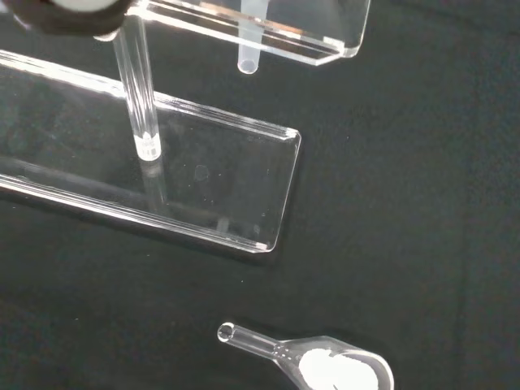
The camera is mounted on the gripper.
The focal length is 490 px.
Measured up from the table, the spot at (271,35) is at 18 centimeters.
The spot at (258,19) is 18 centimeters above the table.
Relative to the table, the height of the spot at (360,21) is 19 centimeters.
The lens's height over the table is 31 centimeters.
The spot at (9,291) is 0 centimeters above the table.
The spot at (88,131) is 0 centimeters above the table.
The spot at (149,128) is 4 centimeters above the table.
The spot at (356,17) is 19 centimeters above the table.
